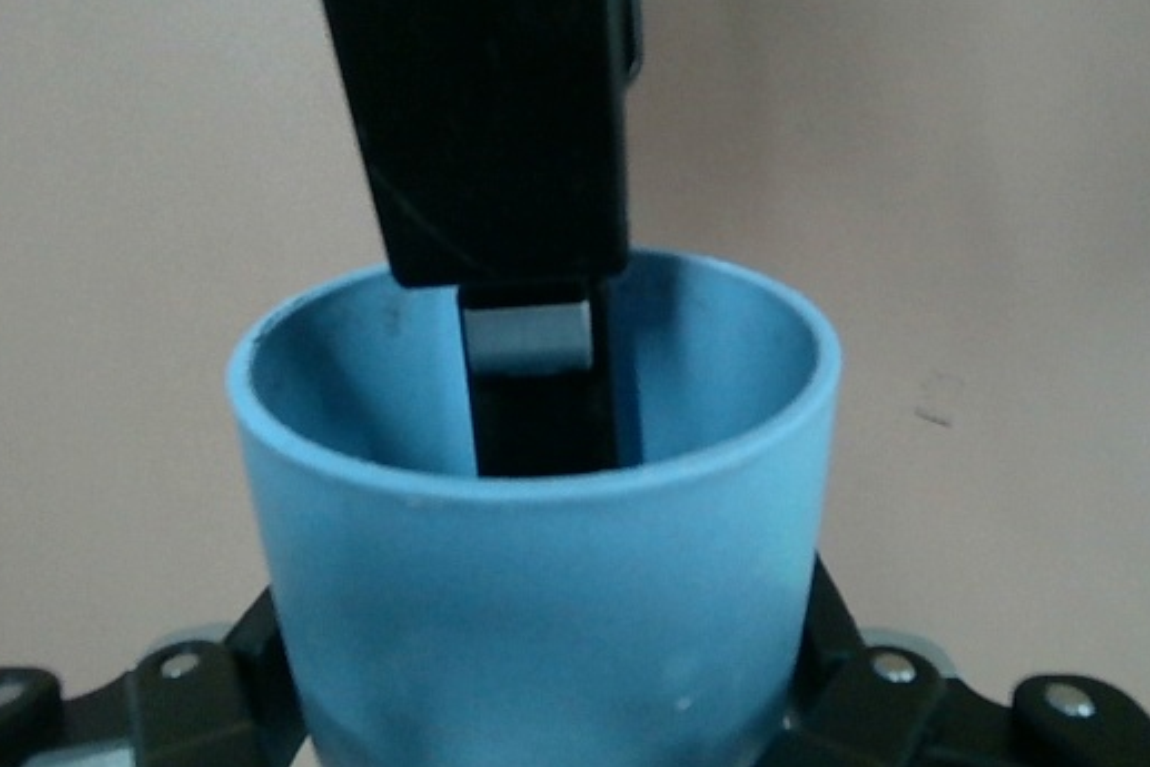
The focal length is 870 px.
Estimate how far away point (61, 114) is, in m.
0.379
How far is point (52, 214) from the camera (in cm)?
38.2
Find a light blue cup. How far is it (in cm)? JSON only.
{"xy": [586, 634], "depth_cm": 9.7}
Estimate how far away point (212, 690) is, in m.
0.104
